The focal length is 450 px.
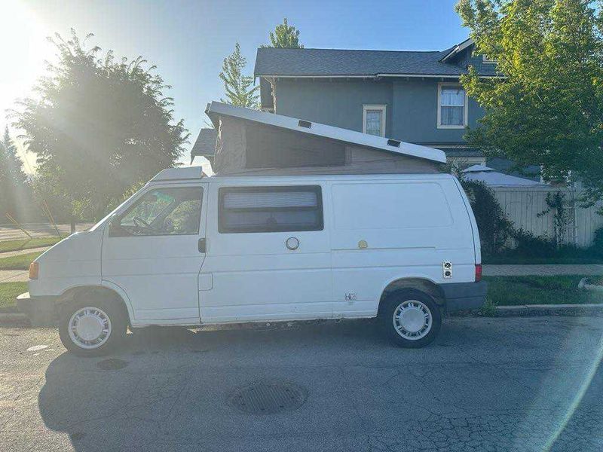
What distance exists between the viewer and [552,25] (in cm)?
923

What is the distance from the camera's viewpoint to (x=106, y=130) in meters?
12.8

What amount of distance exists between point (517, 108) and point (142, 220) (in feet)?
26.6

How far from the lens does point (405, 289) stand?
5637mm

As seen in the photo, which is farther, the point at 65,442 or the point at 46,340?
the point at 46,340

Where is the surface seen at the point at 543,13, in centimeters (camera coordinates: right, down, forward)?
(501, -440, 925)

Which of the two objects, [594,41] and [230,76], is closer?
[594,41]

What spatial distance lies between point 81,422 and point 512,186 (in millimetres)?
12322

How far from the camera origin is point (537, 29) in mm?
9414

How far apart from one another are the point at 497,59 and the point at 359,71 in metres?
8.19

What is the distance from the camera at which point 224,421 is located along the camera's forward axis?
12.6ft

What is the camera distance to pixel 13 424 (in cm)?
381

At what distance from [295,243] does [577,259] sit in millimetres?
9959

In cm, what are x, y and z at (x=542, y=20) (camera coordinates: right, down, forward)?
(510, -435, 945)

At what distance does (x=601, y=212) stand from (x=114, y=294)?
412 inches

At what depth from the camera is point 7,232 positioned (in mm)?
33219

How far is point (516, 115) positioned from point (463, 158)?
8.68m

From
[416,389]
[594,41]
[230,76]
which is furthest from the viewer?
[230,76]

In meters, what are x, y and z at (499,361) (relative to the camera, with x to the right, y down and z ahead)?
(2.33, 1.59, 5.25)

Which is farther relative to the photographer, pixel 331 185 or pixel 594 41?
pixel 594 41

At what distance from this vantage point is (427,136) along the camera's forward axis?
1866 centimetres

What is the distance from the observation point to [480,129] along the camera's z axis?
11.5 metres

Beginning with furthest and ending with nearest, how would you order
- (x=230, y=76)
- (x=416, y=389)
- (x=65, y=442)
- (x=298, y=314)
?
1. (x=230, y=76)
2. (x=298, y=314)
3. (x=416, y=389)
4. (x=65, y=442)
